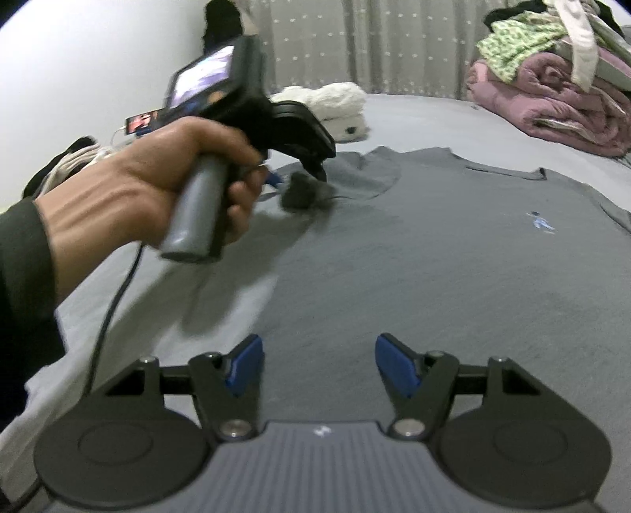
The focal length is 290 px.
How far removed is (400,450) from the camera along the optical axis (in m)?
0.048

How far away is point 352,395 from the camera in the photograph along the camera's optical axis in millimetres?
142

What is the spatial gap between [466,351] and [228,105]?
21.9 centimetres

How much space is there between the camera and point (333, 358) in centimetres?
16.1

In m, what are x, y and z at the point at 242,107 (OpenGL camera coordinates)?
(-0.054, 0.113, -0.173)

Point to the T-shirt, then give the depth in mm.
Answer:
(434, 257), 224 mm

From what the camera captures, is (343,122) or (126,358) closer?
(126,358)

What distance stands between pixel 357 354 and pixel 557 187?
425 mm

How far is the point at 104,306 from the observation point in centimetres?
20.3

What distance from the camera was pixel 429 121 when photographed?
0.686m

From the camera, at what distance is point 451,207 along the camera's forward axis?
286 millimetres

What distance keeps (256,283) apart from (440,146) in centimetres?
46.1

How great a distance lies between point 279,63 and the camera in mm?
2033

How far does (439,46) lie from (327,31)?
89.6 cm

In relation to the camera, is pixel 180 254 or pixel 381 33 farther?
pixel 381 33

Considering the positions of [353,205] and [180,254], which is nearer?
[180,254]

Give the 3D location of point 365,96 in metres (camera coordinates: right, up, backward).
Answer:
(0.088, 0.350, -0.506)

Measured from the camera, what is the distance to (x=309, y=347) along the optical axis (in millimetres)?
168
